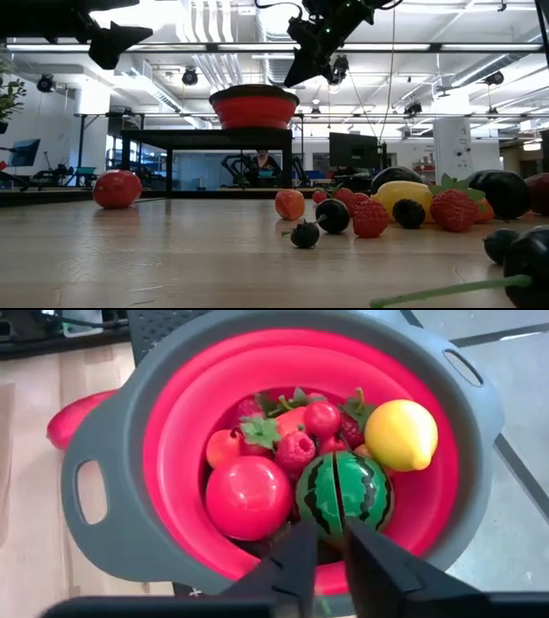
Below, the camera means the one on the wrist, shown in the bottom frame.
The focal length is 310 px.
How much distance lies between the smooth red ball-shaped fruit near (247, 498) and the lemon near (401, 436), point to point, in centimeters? The straight-line distance between the smooth red ball-shaped fruit near (247, 498) and the lemon near (401, 436) is 9.7 centimeters.
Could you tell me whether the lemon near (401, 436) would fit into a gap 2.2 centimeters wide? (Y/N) N
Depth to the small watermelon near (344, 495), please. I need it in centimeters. The small watermelon near (344, 495) has a depth from the camera of 16.9 centimeters.
